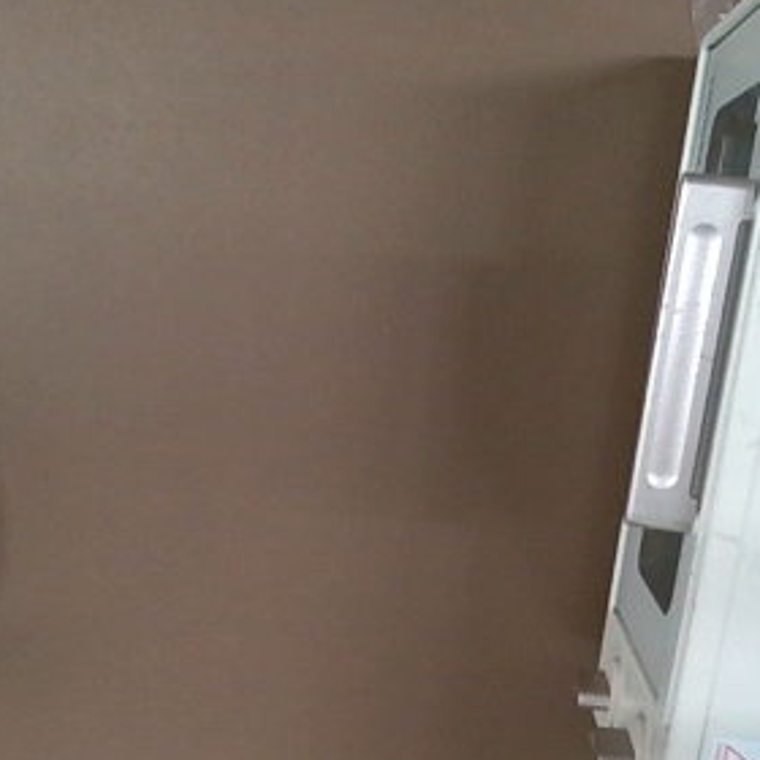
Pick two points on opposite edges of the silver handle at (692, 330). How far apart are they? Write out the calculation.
True size ≈ 13.2 cm
Edges: (659, 528), (718, 177)
Apparent size = √((718 - 659)² + (528 - 177)²) = 356 px
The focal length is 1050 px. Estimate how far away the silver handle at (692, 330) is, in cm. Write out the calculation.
Distance = focal length × true size / apparent size = 1050 × 13.2 / 356 = 38.9 cm
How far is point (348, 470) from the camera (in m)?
0.61
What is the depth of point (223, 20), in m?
0.55
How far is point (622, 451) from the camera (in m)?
0.60
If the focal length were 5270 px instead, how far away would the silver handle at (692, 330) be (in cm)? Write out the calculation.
Distance = focal length × true size / apparent size = 5270 × 13.2 / 356 = 195.4 cm
